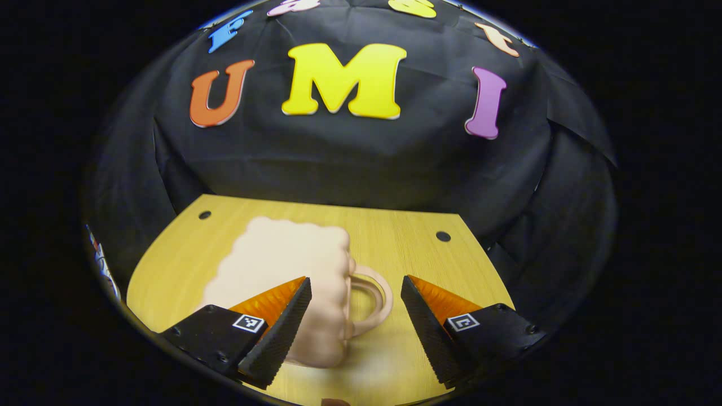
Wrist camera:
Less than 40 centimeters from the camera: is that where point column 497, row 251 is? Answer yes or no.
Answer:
No.
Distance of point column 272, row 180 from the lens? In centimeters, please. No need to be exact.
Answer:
I'd say 55 centimeters.
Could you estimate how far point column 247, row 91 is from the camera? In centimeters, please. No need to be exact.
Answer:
37 centimeters from the camera.
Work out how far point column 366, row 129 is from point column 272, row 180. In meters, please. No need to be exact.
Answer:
Roughly 0.36 meters.
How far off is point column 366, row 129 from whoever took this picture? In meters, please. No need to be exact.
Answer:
Approximately 0.47 meters.
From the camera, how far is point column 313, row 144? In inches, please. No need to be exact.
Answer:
Roughly 19 inches.
